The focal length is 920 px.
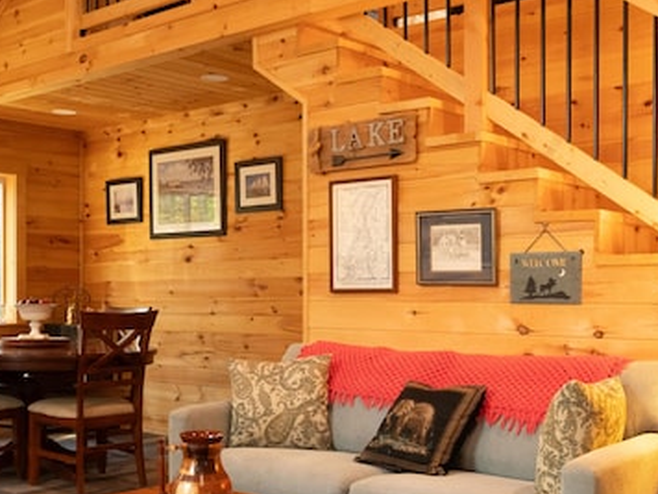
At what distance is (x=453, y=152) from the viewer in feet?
13.0

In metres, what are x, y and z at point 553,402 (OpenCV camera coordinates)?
(0.70, 0.49, 2.87)

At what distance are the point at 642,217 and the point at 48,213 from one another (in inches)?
198

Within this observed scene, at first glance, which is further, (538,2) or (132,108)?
(132,108)

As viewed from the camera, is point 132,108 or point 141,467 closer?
point 141,467

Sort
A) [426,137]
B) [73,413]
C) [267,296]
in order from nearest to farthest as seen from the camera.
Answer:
[426,137]
[73,413]
[267,296]

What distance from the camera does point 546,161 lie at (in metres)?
4.32

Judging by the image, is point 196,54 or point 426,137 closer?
point 426,137

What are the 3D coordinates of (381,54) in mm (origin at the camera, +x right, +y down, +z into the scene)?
(259, -943, 4600)

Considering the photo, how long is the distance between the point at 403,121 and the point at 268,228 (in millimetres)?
2175

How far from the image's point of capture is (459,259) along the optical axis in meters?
3.92

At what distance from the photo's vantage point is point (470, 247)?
3886mm

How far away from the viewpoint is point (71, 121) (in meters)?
7.01

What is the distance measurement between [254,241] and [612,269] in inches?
123

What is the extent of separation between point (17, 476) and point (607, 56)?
12.7 feet

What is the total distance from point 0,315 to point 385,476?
4547 millimetres

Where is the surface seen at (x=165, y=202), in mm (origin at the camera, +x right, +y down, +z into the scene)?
(-1197, -322, 6782)

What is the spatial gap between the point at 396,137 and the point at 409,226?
1.30 feet

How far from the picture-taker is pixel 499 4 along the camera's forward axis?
15.5 feet

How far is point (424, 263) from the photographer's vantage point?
13.3 feet

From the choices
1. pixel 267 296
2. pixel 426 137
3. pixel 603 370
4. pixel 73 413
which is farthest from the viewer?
pixel 267 296

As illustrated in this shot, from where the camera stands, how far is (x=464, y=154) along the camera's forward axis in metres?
3.92

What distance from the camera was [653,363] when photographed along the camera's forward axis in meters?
3.21
